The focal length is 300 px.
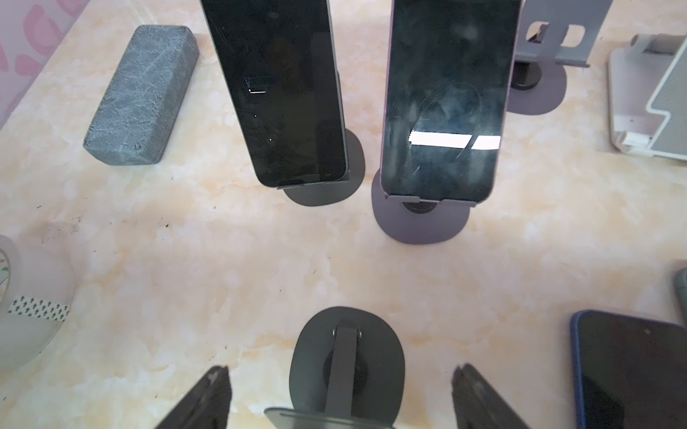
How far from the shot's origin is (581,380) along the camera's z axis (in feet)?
0.64

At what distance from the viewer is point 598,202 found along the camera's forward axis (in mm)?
247

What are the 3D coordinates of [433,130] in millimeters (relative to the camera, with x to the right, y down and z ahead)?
(55, -49, 186)

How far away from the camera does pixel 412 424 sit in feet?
0.66

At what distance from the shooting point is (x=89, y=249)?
0.28m

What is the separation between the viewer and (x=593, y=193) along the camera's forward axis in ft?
0.82

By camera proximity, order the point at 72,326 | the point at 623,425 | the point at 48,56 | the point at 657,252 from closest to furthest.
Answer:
the point at 623,425
the point at 657,252
the point at 72,326
the point at 48,56

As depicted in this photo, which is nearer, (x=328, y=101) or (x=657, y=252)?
(x=328, y=101)

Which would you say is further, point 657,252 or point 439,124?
point 657,252

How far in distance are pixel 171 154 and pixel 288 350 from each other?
0.22 metres

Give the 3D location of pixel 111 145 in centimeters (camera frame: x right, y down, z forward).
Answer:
(-22.2, -6.2, 28.2)

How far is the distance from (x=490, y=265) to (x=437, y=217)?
5.3 centimetres

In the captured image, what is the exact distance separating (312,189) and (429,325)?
14.6 cm

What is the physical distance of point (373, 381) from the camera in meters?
0.21

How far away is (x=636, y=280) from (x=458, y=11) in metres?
0.22

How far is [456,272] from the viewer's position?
237 mm

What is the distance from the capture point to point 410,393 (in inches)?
8.24

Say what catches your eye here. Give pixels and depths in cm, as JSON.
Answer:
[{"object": "dark oval-based metal stand", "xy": [311, 346], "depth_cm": 22.6}]
